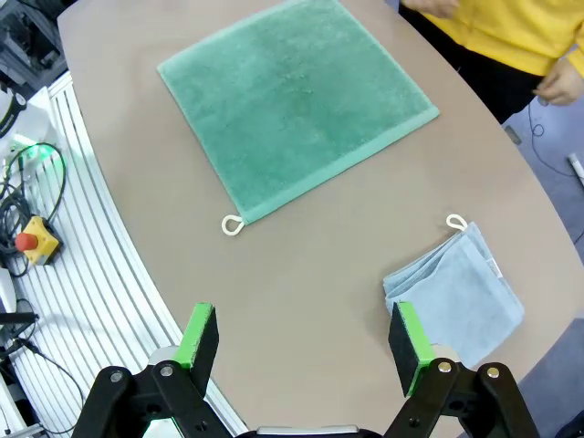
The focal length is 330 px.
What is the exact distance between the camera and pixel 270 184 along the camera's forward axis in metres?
0.459

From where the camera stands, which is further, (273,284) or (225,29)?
(225,29)

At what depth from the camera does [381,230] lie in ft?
1.457

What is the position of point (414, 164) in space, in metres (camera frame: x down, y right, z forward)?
(-0.087, 0.177, 0.460)

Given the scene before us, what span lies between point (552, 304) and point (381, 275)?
312 millimetres

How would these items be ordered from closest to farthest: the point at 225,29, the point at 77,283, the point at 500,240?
the point at 500,240 < the point at 225,29 < the point at 77,283

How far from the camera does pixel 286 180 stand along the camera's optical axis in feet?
1.507

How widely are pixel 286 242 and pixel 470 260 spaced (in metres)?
0.255

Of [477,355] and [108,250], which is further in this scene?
[108,250]

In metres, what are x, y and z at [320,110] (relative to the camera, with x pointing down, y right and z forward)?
(-0.170, 0.041, 0.478)

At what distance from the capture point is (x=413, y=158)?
0.462 meters

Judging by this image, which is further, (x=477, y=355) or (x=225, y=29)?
(x=225, y=29)

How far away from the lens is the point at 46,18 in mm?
1299

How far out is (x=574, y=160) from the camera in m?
1.338

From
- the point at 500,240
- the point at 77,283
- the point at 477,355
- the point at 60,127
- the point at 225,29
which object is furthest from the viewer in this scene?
the point at 60,127

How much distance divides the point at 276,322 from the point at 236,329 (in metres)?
0.054

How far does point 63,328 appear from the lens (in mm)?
561

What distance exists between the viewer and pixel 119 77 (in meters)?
0.509

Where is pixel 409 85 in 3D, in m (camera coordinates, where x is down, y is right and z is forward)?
(-0.225, 0.187, 0.484)

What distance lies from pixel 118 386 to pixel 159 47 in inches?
23.87

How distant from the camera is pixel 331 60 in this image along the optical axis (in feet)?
1.627

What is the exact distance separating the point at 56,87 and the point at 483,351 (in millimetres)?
1095

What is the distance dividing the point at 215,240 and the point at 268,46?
1.090 ft
